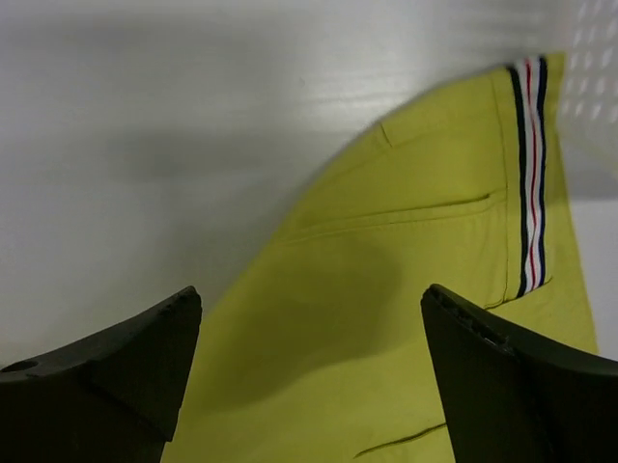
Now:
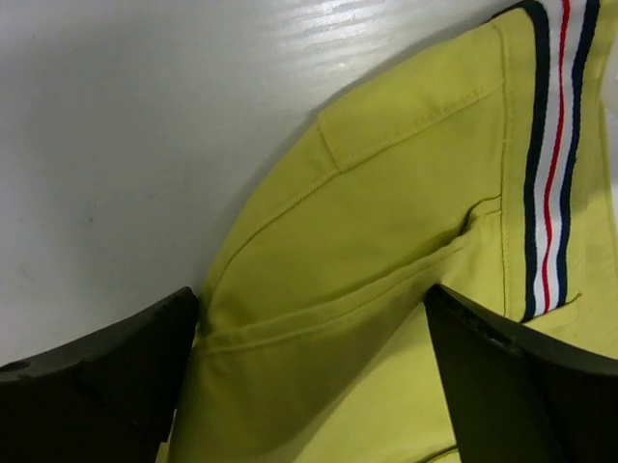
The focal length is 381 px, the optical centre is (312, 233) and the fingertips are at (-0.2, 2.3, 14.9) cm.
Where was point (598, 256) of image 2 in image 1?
[563, 253]
